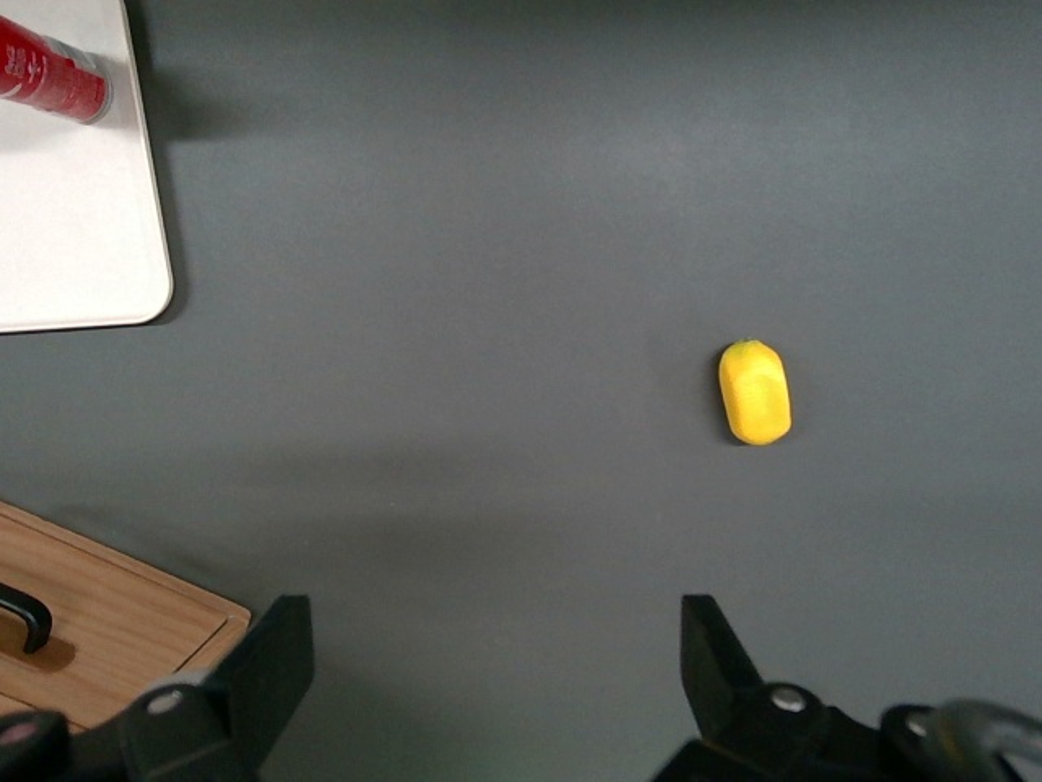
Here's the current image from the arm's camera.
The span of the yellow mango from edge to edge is 4.5 cm.
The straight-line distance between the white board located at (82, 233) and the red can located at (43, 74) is 13.1 cm.
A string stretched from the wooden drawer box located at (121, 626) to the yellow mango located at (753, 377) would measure 51.8 cm.
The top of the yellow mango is 4.5 cm above the table.
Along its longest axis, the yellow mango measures 7.8 cm.
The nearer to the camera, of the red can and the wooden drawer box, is the red can.
